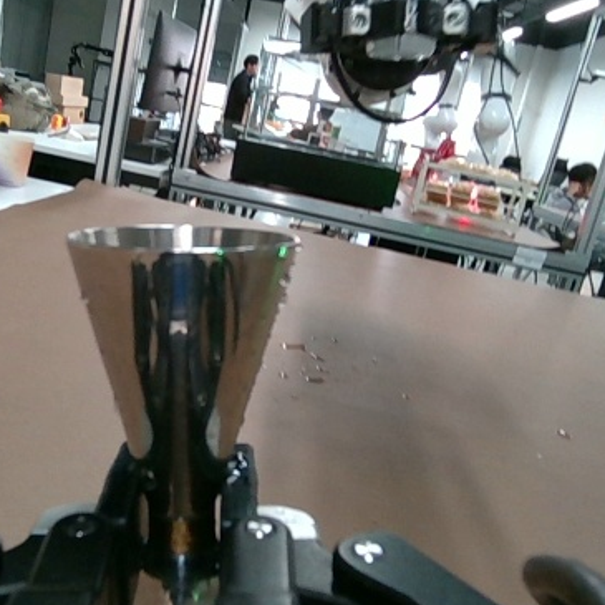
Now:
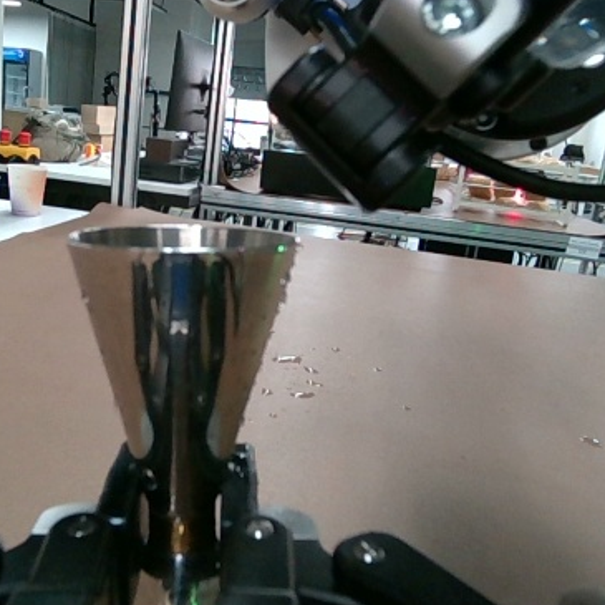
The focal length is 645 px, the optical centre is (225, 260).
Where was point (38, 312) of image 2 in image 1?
[54, 285]
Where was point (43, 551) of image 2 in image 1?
on the gripper
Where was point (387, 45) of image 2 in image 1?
moved
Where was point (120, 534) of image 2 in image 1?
on the gripper
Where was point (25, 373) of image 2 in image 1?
[59, 344]
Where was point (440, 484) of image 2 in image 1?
[442, 463]
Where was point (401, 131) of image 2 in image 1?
moved
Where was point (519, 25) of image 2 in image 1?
moved
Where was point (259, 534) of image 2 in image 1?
on the gripper
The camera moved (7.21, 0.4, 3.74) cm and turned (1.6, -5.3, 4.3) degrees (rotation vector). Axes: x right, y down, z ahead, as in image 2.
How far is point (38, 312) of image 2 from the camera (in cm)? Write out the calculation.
Same point in image 1: (54, 285)
Lens distortion: small
With the camera's turn undone = (54, 285) rotated by (-1.6, 5.3, -4.3) degrees = (119, 313)
Shift in x = 119 - 38 = 81 px
Pixels from centre = 119 - 225 = -106 px
Depth = (focal length * move right - pixels from centre * move ahead) / shift = (645 * 7.21 - (-106) * 3.74) / 81 = (4650.45 - (-396.44)) / 81 = 5046.89 / 81 = 62.3 cm
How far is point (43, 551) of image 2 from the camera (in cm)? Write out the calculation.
Same point in image 1: it moves with the camera, so can't triangulate
Estimated depth: about 11.2 cm
